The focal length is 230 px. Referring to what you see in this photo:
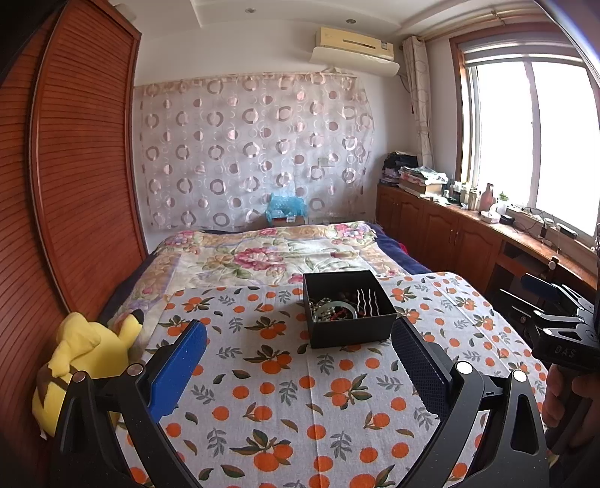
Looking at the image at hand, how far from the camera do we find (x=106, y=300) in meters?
0.723

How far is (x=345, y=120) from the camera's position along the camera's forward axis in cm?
190.0

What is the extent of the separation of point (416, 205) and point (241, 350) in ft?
6.057

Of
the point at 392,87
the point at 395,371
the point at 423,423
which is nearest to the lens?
the point at 423,423

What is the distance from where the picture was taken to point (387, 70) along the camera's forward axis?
162.1 centimetres

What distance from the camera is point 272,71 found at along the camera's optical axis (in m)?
1.603

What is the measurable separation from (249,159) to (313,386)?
2.006m

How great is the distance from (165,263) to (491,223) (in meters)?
1.900

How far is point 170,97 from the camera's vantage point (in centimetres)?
147.6

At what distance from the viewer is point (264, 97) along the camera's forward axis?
66.59 inches

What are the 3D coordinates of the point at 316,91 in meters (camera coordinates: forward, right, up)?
(1.744, 0.159, 1.521)

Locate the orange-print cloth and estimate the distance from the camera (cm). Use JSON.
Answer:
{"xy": [285, 379], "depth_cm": 27.4}

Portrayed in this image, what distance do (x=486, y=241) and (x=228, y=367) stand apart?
147.6cm

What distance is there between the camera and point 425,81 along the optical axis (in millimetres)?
1500

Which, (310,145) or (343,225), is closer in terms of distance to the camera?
(343,225)

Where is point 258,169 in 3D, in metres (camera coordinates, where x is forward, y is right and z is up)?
(1.985, -0.377, 0.782)

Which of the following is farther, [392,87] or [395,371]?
[392,87]

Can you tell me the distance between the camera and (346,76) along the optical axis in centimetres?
170.8
